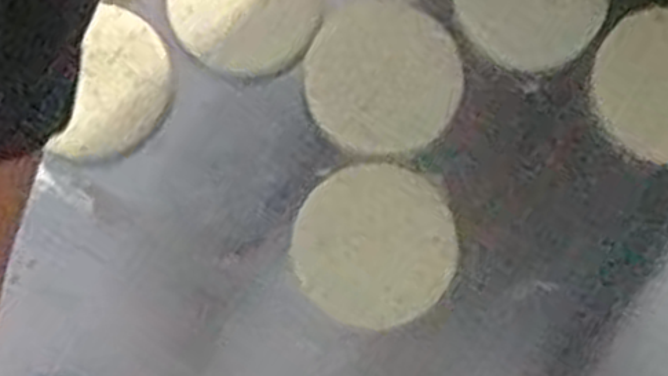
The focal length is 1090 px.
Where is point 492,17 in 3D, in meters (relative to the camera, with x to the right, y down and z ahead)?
(0.103, -0.112, 0.708)

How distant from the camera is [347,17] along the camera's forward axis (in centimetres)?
69.8

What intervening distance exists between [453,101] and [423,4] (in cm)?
6.7

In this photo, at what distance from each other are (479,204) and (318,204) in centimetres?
10.1

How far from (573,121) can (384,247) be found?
0.479 ft

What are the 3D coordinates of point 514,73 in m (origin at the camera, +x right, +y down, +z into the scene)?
(0.117, -0.074, 0.702)

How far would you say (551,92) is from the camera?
69.8 centimetres

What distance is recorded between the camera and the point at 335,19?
0.70 metres

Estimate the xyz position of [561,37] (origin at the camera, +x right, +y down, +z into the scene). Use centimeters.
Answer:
(14.8, -9.8, 70.4)

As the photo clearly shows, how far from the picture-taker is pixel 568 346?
1.05 m

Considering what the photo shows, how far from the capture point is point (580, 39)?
0.70m

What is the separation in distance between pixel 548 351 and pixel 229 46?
52.2cm

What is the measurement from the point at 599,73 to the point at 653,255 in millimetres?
387

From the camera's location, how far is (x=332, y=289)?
0.66 meters

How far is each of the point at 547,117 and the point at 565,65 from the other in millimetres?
37

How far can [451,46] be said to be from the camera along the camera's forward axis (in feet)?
2.31

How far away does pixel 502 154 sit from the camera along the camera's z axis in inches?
27.21

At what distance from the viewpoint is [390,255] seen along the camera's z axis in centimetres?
67.4
